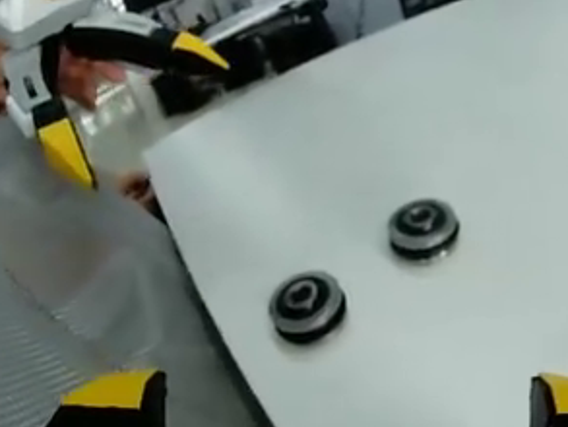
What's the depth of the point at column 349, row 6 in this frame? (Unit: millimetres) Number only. 2160
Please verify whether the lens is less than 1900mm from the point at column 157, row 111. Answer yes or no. No.
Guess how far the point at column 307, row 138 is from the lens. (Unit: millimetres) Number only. 432
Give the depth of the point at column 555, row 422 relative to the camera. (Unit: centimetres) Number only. 7.1
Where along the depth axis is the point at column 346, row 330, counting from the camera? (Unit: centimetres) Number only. 21.4
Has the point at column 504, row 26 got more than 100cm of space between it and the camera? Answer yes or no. No.
